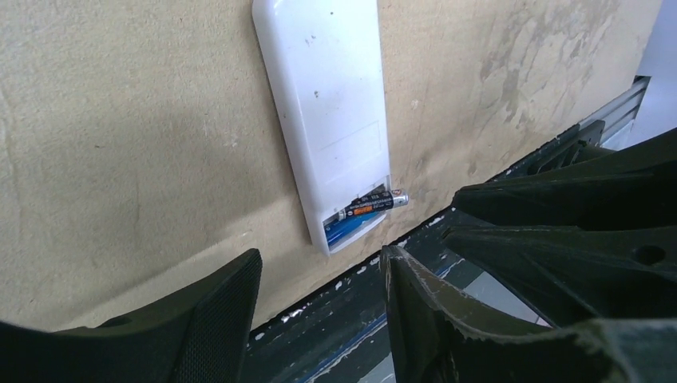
**Tell me how far into the scene the blue battery at (351, 226) sits, measured from the camera. Report lengths in centimeters.**
roughly 19.5 centimeters

**Would you say point (76, 213) sits under 5 centimeters away from the camera?**
no

**Depth-wise, which is further back, point (526, 239) or point (551, 135)?**
point (551, 135)

**Tell me the distance from the viewpoint to the black battery at (371, 205). Report lengths in centimeters.**
roughly 19.0 centimeters

**What's the distance from my viewpoint to point (98, 93) in centimeters?**
roughly 10.9 centimeters

**What's the spatial distance between the black battery at (371, 205) and the blue battery at (351, 226) in centimeters?**
roughly 1.7 centimeters

**Farther one, point (524, 119) or point (550, 164)?**
point (550, 164)

**How far would I have to move to get from point (76, 213) to point (551, 135) in a straight line in centimeters?**
roughly 42.8 centimeters

